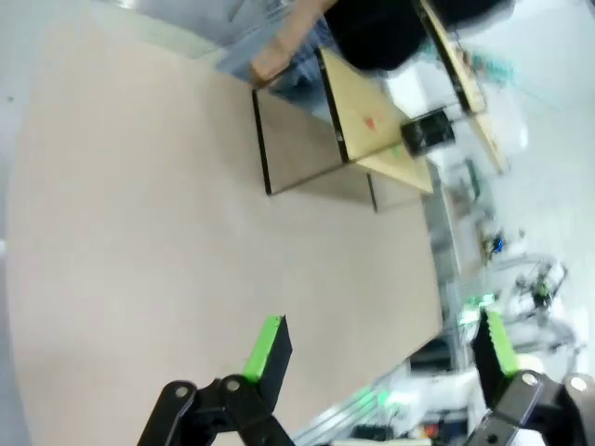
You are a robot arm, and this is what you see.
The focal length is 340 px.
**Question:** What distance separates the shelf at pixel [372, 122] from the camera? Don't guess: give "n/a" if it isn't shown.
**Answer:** I'd say 0.558 metres.

